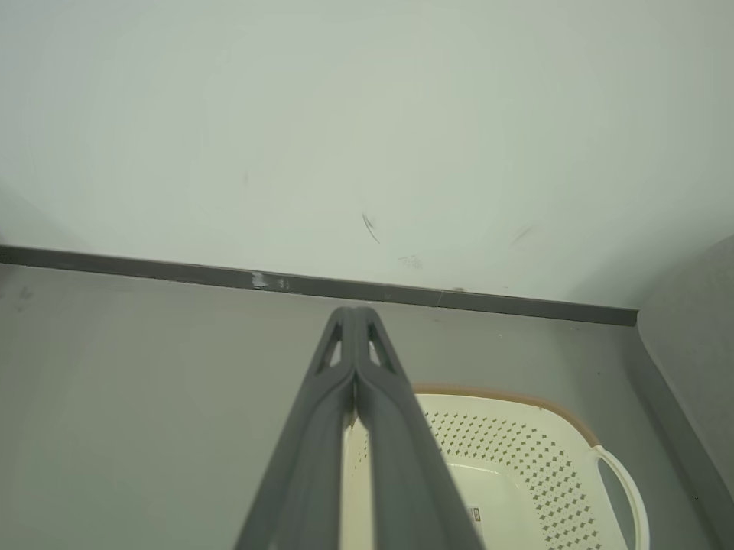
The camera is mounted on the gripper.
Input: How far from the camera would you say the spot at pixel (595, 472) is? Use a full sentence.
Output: The spot at pixel (595, 472) is at a depth of 39.4 cm.
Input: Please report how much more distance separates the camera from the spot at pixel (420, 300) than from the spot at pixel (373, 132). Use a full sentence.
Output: Compared with the spot at pixel (373, 132), the spot at pixel (420, 300) is farther from the lens by 20.9 cm.
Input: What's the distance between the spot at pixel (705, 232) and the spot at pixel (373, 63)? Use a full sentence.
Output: In the real scene, the spot at pixel (705, 232) and the spot at pixel (373, 63) are separated by 58.2 cm, point to point.
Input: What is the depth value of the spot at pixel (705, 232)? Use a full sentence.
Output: In this image, the depth of the spot at pixel (705, 232) is roughly 58.7 cm.
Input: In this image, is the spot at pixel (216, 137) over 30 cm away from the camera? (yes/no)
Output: yes
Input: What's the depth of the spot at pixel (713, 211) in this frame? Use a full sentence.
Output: The z-distance from the camera to the spot at pixel (713, 211) is 55.9 cm.
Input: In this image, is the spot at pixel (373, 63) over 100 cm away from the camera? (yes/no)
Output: no
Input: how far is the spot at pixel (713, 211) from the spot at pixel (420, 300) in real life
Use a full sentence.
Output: The vector from the spot at pixel (420, 300) to the spot at pixel (713, 211) has a length of 47.8 cm.
